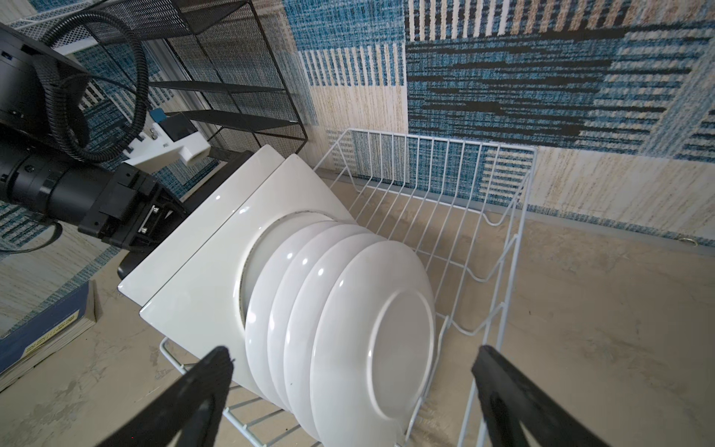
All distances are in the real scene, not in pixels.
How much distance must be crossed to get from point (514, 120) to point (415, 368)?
362 mm

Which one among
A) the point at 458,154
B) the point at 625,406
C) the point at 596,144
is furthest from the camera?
the point at 458,154

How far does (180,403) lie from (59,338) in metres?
0.645

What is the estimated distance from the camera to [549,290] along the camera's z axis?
1.154 ft

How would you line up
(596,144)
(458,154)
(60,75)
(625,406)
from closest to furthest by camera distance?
(60,75) < (625,406) < (596,144) < (458,154)

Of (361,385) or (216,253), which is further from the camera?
(216,253)

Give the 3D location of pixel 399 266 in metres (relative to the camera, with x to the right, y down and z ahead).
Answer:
(0.046, 0.043, 0.253)

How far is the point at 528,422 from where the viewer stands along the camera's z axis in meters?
0.067

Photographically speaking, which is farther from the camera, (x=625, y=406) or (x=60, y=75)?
(x=625, y=406)

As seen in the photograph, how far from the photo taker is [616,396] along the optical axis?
0.889 feet

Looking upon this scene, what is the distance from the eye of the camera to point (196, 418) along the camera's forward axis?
81 millimetres

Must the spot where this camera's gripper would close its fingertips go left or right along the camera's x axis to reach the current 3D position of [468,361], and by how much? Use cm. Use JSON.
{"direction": "right", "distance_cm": 14.6}

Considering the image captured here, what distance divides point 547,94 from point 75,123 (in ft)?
1.746

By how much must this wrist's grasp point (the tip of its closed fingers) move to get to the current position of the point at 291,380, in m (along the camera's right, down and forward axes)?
(-0.050, 0.072, 0.112)

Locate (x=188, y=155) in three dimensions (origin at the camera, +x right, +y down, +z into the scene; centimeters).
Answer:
(-18.6, -6.9, 28.4)

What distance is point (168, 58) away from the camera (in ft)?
2.092

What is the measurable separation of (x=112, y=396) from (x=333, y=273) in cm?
43.7

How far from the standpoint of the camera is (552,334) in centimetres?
31.9

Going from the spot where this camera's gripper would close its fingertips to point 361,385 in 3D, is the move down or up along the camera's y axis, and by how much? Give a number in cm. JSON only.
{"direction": "down", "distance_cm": 7.5}

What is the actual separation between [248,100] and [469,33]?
508 mm

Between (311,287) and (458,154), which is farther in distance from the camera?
(458,154)

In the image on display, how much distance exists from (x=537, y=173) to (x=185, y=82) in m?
0.725

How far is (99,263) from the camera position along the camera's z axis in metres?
0.636

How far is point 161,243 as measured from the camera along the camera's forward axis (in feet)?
0.825

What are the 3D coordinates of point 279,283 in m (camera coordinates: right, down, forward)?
(-0.070, 0.055, 0.238)

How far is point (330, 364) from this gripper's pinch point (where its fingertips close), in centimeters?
11.7

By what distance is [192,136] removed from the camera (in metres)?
0.286
